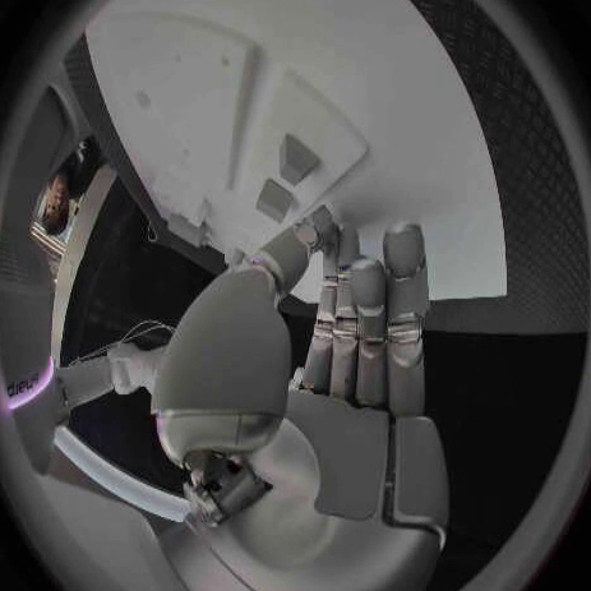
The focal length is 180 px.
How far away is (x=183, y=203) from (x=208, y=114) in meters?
0.14

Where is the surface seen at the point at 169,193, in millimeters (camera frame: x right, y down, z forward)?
(-152, -97, 160)

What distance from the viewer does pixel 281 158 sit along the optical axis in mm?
78

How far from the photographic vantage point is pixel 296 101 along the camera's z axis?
60mm

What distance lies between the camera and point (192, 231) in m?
0.23

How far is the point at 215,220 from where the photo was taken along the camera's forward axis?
0.707ft

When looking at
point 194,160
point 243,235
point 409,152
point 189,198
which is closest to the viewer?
point 409,152

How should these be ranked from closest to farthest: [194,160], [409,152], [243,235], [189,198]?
[409,152], [194,160], [189,198], [243,235]

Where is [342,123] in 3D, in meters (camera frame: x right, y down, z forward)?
(0.022, -0.065, 0.064)

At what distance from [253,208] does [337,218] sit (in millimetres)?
82

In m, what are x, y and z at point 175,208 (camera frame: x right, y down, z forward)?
(-0.169, -0.097, 0.195)

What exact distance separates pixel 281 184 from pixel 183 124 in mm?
83

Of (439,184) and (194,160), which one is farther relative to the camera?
(194,160)

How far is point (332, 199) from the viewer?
114 mm

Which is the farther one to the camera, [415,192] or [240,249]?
[240,249]

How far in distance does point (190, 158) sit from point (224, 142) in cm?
5.0

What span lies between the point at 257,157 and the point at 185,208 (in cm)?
15.5

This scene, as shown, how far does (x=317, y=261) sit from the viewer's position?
0.21 metres

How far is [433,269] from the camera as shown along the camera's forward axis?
124 millimetres

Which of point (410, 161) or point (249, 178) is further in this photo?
point (249, 178)

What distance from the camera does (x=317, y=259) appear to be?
0.668 feet

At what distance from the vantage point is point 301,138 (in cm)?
7.5

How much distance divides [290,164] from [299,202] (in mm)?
47
